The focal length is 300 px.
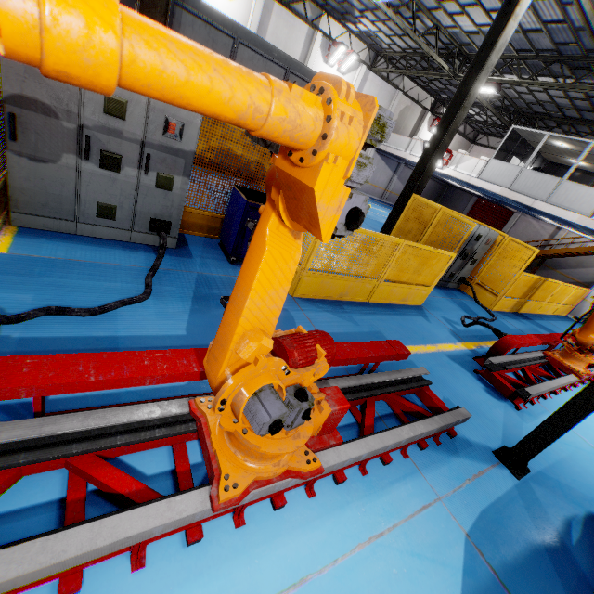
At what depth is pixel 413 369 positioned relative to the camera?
4.07 meters

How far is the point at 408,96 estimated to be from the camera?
2397cm

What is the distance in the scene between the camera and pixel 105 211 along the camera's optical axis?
14.3 ft

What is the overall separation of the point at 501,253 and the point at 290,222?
424 inches

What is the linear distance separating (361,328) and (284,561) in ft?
12.3

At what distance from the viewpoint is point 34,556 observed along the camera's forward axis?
1.39 meters

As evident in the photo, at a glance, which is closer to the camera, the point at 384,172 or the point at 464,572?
the point at 464,572

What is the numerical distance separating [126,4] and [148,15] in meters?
5.77

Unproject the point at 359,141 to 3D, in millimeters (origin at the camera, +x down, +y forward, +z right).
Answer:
(-519, 991, 209)

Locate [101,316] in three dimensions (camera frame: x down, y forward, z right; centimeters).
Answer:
(22, 327, -215)

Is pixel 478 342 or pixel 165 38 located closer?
pixel 165 38

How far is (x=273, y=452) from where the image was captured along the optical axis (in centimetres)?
186

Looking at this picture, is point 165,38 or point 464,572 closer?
point 165,38

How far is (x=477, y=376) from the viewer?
217 inches

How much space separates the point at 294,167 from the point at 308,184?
4.0 inches

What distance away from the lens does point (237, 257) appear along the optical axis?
5852mm

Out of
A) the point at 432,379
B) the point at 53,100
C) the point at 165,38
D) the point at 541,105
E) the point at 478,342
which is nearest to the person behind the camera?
the point at 165,38

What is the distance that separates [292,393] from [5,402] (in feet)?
7.17

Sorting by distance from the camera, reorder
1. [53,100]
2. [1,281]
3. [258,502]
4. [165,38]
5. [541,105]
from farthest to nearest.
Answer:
1. [541,105]
2. [53,100]
3. [1,281]
4. [258,502]
5. [165,38]

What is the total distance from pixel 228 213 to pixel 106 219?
6.55ft

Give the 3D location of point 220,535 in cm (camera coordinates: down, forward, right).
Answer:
(164, 204, -53)

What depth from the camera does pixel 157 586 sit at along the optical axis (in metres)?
1.73

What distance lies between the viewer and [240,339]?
1609 millimetres
